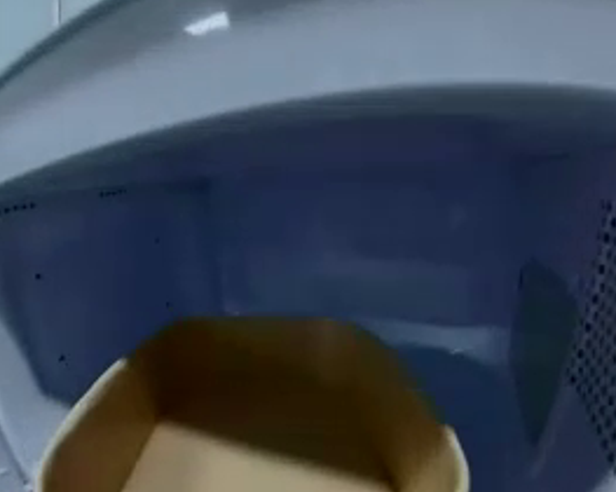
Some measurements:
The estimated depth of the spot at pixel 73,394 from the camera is 22.2 cm.
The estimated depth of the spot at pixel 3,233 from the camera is 17.9 cm.
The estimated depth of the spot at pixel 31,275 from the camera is 19.8 cm.
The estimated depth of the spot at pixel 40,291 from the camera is 20.5 cm.
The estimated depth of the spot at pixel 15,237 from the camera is 18.7 cm.
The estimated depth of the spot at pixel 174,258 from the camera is 37.4 cm.
